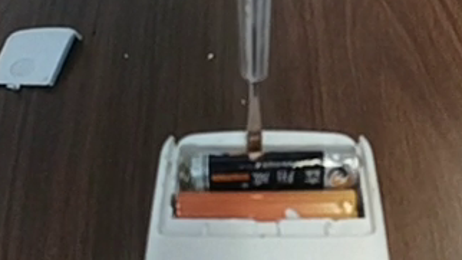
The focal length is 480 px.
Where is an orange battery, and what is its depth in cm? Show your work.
Location: (335, 204)
Edges: (175, 206), (357, 204)
Size in pixels = sqrt((357 - 175)^2 + (206 - 204)^2) = 182 px
True size: about 4.3 cm
Depth = focal length * true size / size in pixels = 480 * 4.3 / 182 = 11.3 cm
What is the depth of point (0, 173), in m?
0.191
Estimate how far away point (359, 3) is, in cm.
19.5
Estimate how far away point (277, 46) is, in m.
0.192
